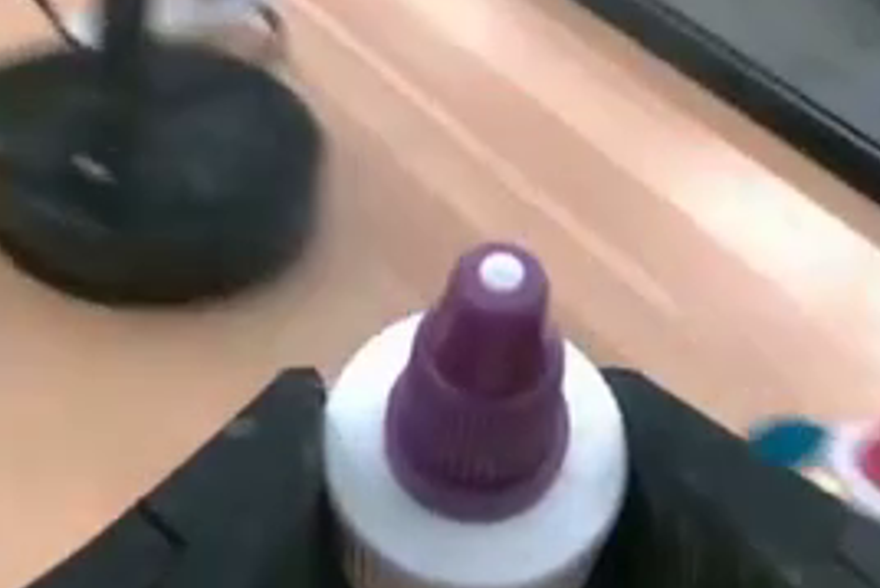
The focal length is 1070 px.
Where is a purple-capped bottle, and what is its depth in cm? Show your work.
Position in the image: (471, 441)
Endpoints: (340, 522), (609, 529)
Size in pixels = sqrt((609 - 340)^2 + (529 - 522)^2) = 269 px
Physical size ≈ 2.2 cm
Depth = focal length * physical size / size in pixels = 1070 * 2.2 / 269 = 8.8 cm
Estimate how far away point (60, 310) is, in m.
0.349
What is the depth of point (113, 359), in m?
0.339
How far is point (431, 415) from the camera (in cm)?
8.3
